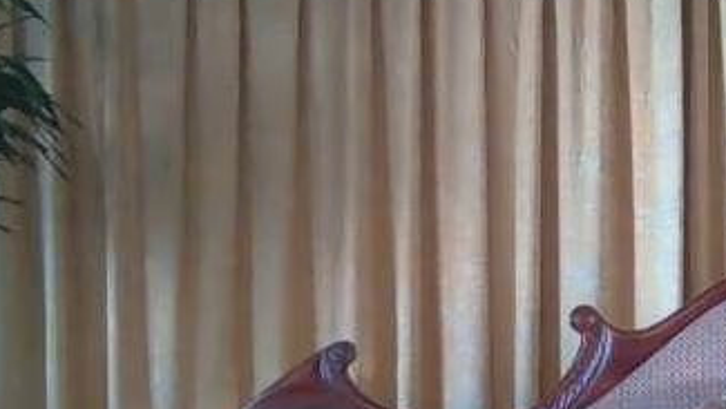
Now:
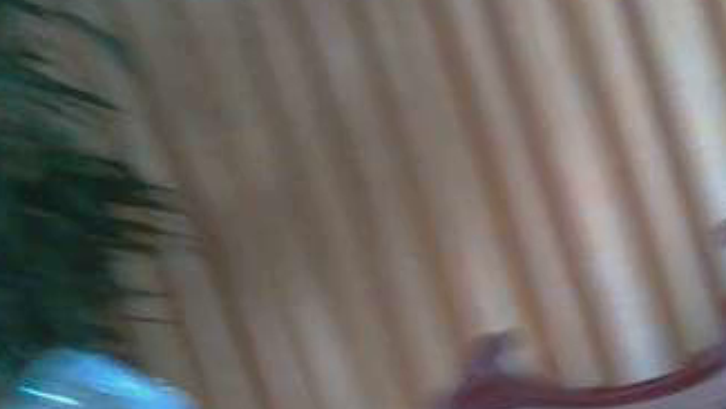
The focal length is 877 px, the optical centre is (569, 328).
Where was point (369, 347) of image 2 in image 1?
[205, 320]
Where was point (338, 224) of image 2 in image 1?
[214, 196]
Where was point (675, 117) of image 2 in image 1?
[556, 205]
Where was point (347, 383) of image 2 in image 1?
[171, 347]
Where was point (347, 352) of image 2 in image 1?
[181, 317]
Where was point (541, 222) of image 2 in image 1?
[409, 257]
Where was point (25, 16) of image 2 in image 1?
out of view
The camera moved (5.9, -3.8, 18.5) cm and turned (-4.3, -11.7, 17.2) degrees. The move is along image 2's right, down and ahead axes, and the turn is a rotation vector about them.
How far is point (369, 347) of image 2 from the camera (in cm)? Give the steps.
Match in image 1: (205, 320)
Lens distortion: small
Corrected for the turn = (205, 320) rotated by (4.3, 11.7, -17.2) degrees = (402, 333)
Shift in x = 402 − 369 = 33 px
Pixels from centre = 402 − 569 = -167 px
Depth = (focal length × move right − pixels from centre × move ahead) ÷ shift = (877 × 5.9 − (-167) × 18.5) ÷ 33 = (5174.3 − (-3089.5)) ÷ 33 = 8263.8 ÷ 33 = 250.4 cm
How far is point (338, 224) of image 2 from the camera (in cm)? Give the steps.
Match in image 1: (214, 196)
Lens distortion: small
Corrected for the turn = (214, 196) rotated by (4.3, 11.7, -17.2) degrees = (373, 219)
Shift in x = 373 − 338 = 35 px
Pixels from centre = 373 − 569 = -196 px
Depth = (focal length × move right − pixels from centre × move ahead) ÷ shift = (877 × 5.9 − (-196) × 18.5) ÷ 35 = (5174.3 − (-3626)) ÷ 35 = 8800.3 ÷ 35 = 251.4 cm
